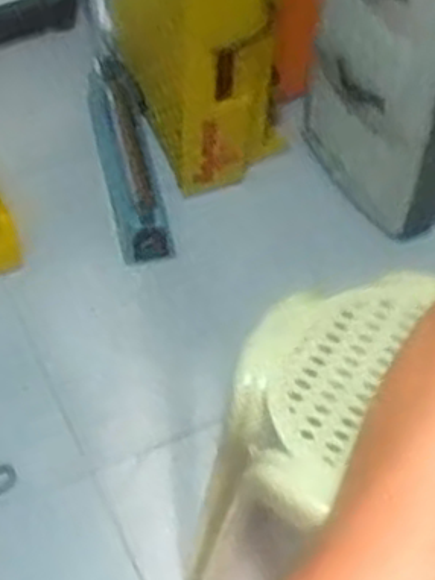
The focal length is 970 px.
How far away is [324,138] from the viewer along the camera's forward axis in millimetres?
1652

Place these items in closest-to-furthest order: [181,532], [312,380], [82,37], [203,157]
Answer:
1. [312,380]
2. [181,532]
3. [203,157]
4. [82,37]

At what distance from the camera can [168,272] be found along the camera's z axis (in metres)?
1.591

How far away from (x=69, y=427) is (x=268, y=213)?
0.560 metres

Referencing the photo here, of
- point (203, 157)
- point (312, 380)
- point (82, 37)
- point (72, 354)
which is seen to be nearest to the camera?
point (312, 380)

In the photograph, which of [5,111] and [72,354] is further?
[5,111]

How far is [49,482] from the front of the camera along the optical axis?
4.439ft

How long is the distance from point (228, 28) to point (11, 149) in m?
0.431

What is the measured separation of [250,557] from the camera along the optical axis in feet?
4.306

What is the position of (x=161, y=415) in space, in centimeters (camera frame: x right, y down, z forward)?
(-8.4, 18.9, 145.2)

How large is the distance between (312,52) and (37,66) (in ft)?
1.678

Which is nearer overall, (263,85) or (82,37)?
(263,85)

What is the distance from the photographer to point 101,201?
166.3cm

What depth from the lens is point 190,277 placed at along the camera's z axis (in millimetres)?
1602

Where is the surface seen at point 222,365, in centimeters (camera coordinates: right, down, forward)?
(0.8, 11.9, 152.8)

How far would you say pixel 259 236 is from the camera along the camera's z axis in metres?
1.704

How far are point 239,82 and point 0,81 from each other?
45.0cm

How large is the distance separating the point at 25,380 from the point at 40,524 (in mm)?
237

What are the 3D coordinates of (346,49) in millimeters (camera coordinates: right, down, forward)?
(207, -387, 1608)

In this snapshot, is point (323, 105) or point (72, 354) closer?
point (72, 354)

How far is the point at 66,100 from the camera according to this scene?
178.1 centimetres

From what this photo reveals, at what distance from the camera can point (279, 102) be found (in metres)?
1.793

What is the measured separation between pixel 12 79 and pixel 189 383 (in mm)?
674
